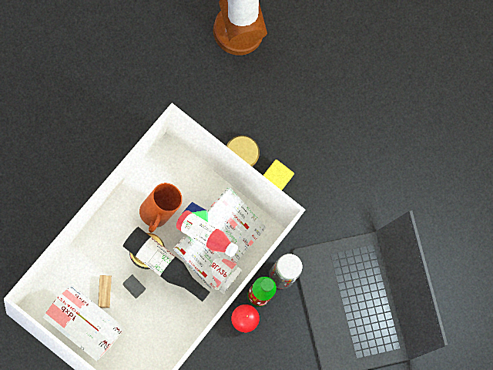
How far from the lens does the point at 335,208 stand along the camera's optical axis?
370.3 cm

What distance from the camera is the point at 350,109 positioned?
3769 mm

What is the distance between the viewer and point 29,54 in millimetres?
3698

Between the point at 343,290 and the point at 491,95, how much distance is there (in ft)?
2.14

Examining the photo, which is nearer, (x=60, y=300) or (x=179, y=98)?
(x=60, y=300)

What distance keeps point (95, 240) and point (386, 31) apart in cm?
92.8

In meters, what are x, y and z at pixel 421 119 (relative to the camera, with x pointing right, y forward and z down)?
(0.446, 3.787, -0.166)

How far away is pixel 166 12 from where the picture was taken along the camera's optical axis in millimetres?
3769

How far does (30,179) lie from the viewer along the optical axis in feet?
11.89

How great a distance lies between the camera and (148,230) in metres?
3.63

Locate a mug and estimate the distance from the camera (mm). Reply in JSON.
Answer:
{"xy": [160, 205], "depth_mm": 3638}

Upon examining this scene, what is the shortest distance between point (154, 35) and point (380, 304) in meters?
0.88

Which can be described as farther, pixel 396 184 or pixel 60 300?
pixel 396 184

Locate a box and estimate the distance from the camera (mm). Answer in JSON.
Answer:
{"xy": [83, 322], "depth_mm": 3443}

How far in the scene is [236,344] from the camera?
3.59m

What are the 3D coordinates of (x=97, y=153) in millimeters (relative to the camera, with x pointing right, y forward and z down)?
(-366, 3660, -79)

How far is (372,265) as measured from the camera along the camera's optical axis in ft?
12.03

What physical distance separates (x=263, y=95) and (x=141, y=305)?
61.7 cm
